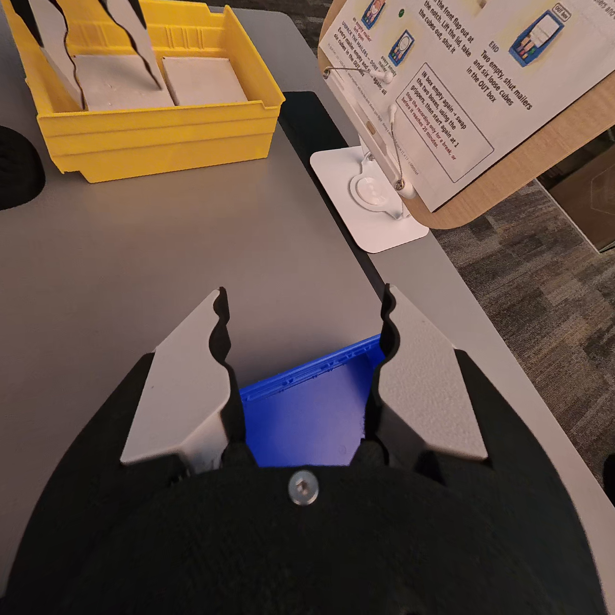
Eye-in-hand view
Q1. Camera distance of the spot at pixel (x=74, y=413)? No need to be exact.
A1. Around 10 in.

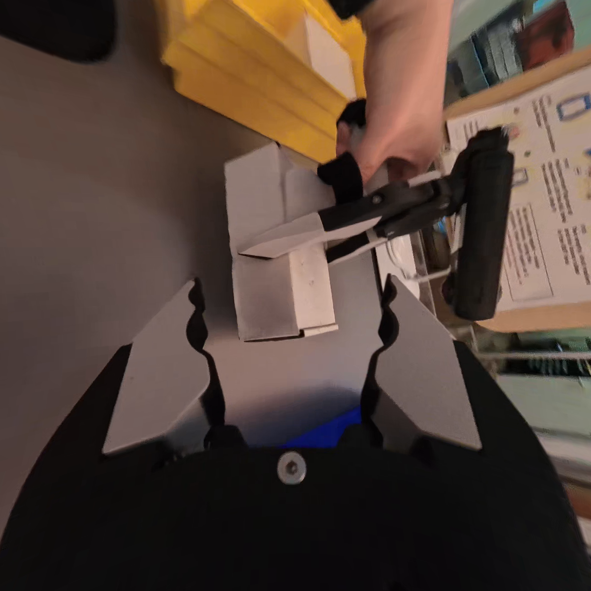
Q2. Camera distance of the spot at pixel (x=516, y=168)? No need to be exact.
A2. Around 13 in.

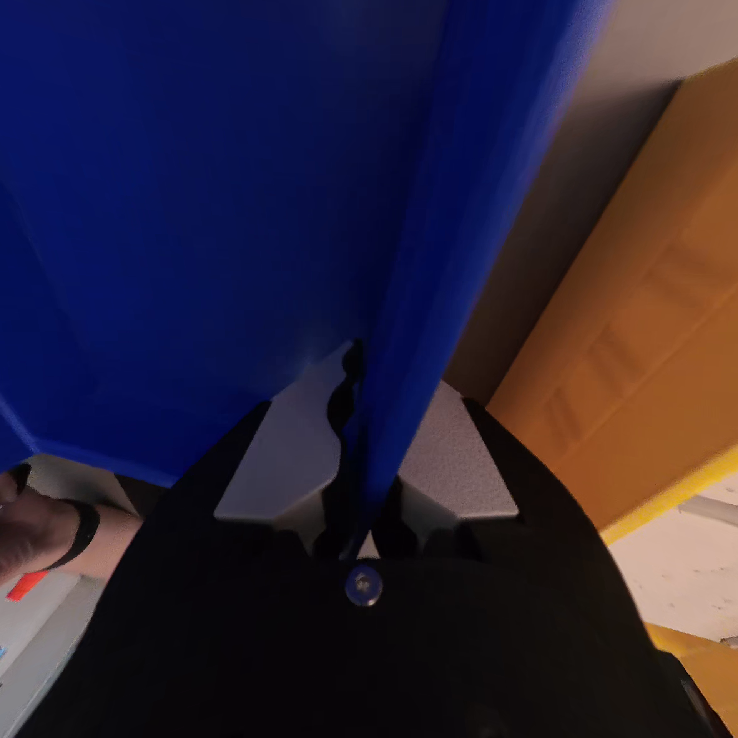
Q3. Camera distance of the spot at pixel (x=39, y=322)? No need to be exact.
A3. Around 7 in.

